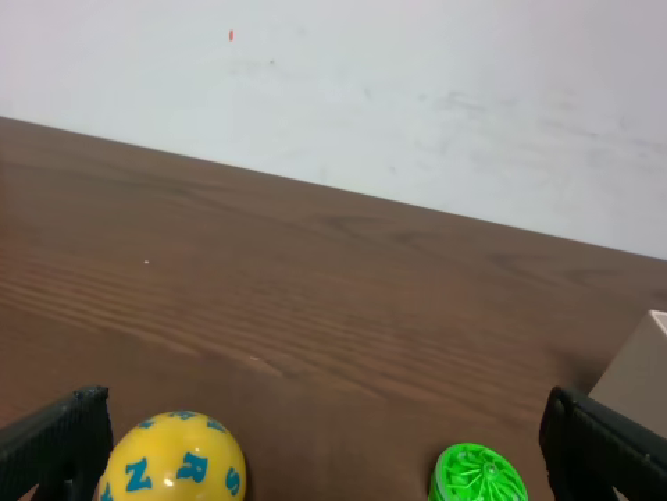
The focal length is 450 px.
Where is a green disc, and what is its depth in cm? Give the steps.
Pixel: (478, 476)
Endpoints: (434, 471), (517, 471)
Size in pixels = 517 - 434 = 83 px
Actual size: about 4.9 cm
Depth = focal length * actual size / size in pixels = 450 * 4.9 / 83 = 26.6 cm
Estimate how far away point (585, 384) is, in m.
0.372
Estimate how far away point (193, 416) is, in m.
0.215
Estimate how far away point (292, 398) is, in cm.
30.9
